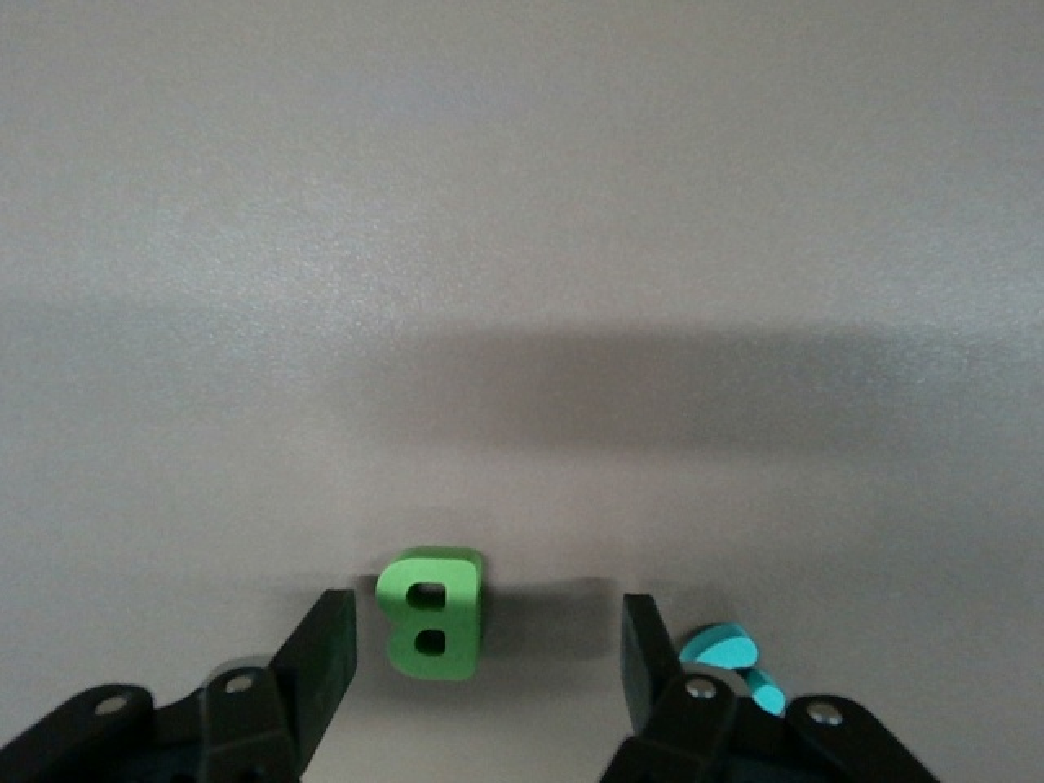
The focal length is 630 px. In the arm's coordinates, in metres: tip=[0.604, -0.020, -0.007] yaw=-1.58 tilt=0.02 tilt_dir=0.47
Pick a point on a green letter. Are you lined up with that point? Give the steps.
Green letter: pixel (429, 588)
Spot straight below the gripper: (487, 637)
Offset right in the image ≈ -0.014 m
Offset up in the image ≈ 0.015 m
Image right, in the arm's axes = (cos(yaw), sin(yaw)) = (cos(-1.58), sin(-1.58)) = (-0.009, -1.000)
Image up, in the arm's axes = (-sin(yaw), cos(yaw)) = (1.000, -0.009)
Move = offset right × image right + offset up × image up = -0.014 × (-0.009, -1.000) + 0.015 × (1.000, -0.009) = (0.015, 0.014) m
Target = tip + move = (0.604, -0.020) + (0.015, 0.014) = (0.619, -0.006) m
Length of the move = √(0.015² + 0.014²) = 0.021 m
Lined up (within 0.02 m)? 0.021 ≥ 0.02, so no
